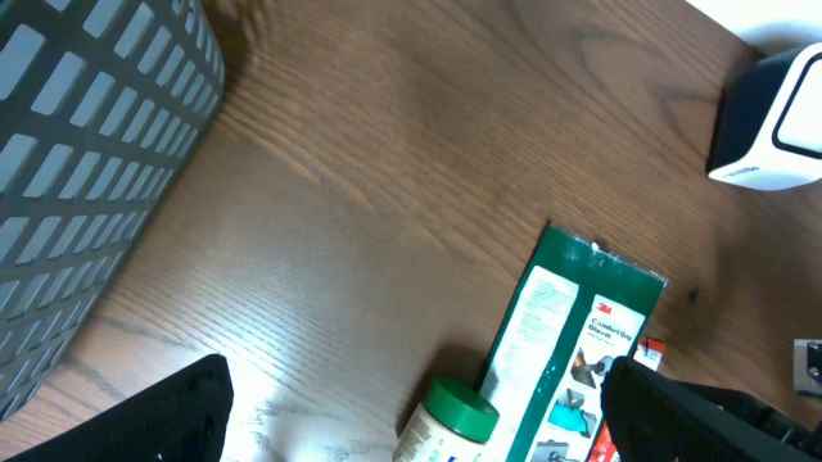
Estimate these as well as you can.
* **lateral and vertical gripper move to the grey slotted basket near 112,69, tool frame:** Left 13.6 centimeters, up 5.6 centimeters.
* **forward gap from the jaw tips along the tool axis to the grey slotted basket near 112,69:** 12.9 centimeters.
